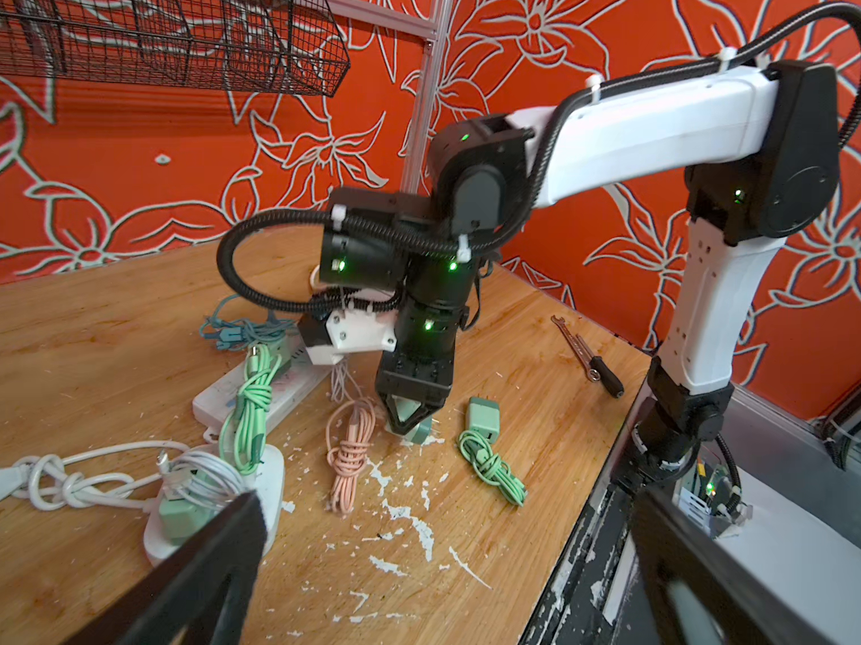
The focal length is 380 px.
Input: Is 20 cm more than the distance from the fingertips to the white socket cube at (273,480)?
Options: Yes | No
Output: No
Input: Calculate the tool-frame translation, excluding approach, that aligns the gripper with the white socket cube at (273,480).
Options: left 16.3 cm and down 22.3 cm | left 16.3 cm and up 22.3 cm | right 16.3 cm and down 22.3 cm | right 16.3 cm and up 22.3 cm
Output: left 16.3 cm and down 22.3 cm
